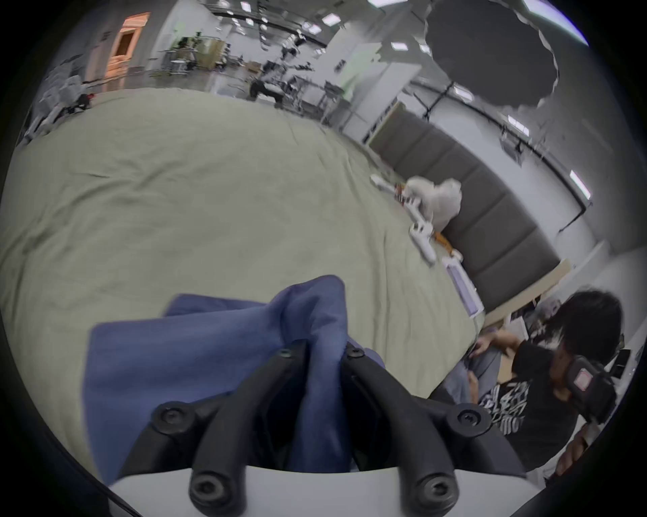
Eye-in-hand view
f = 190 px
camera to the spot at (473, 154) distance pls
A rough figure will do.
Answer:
543 millimetres
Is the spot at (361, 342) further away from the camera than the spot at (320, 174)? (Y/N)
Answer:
N
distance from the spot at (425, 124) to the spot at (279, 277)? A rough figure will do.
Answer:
1009 millimetres
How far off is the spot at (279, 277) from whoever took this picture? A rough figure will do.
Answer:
204 millimetres
